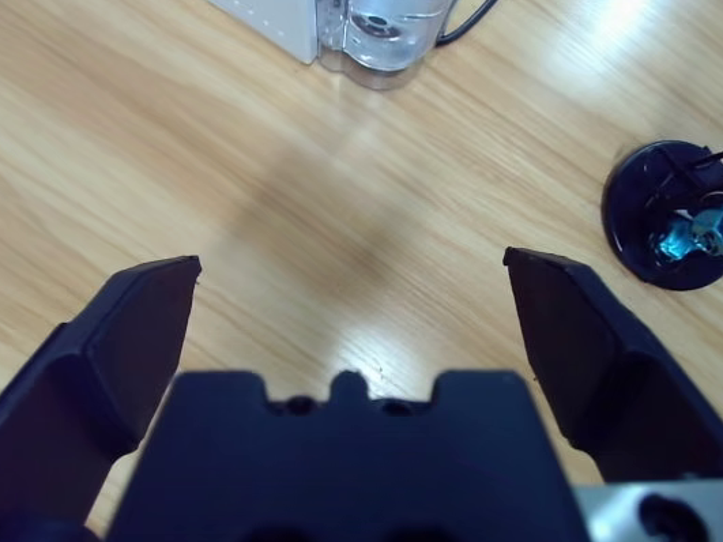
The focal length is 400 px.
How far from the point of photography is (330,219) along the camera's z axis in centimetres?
28.6

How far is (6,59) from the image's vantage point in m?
0.276

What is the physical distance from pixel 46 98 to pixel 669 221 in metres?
0.435

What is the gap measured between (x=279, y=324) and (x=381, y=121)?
162 mm

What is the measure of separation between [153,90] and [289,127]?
99mm

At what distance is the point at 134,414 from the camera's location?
0.282 ft

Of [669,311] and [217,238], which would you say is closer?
[217,238]

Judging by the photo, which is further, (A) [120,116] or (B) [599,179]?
(B) [599,179]

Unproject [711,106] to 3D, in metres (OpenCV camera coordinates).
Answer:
(0.273, -0.128, 0.319)

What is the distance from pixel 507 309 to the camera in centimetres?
29.1

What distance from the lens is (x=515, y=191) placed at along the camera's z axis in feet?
0.983

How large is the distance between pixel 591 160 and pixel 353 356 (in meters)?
0.228

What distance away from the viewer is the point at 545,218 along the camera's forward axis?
0.984ft

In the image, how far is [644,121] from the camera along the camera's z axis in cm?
31.3

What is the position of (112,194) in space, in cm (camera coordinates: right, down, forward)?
(-17.1, -5.3, 27.4)

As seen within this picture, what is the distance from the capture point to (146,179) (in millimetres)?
277

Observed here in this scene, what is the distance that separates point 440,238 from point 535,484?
253 millimetres

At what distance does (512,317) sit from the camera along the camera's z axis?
0.955 feet

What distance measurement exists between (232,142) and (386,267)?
140mm

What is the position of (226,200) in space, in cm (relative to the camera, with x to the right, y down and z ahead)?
(-9.4, -4.9, 28.1)

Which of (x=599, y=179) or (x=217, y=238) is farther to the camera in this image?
(x=599, y=179)
